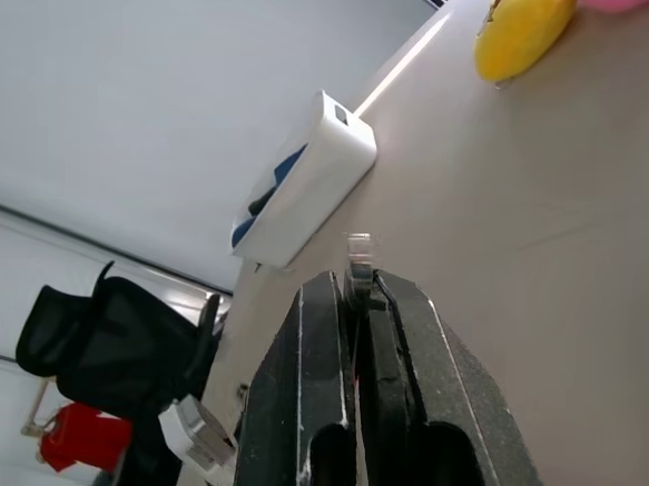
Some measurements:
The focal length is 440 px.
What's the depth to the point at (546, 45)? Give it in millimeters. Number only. 306
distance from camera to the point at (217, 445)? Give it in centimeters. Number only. 31.7
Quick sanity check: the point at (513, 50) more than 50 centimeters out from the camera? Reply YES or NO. NO.
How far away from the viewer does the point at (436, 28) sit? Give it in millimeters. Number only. 544
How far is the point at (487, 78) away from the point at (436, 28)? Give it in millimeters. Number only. 246
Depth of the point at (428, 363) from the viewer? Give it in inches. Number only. 2.6
